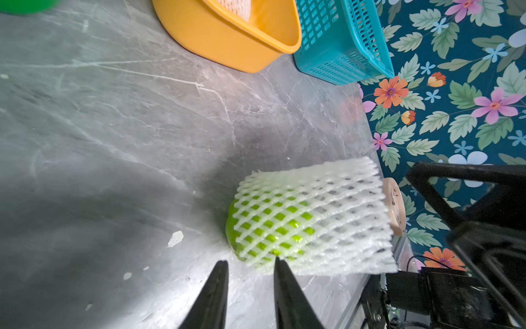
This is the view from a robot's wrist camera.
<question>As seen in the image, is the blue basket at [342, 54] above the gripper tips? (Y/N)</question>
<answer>Y</answer>
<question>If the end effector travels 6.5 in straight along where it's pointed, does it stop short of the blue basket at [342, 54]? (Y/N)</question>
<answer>Y</answer>
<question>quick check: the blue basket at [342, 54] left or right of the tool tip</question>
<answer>right</answer>
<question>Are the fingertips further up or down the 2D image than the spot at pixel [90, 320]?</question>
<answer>up</answer>
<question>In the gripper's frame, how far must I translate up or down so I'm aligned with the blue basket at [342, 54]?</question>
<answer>up 4.1 in</answer>
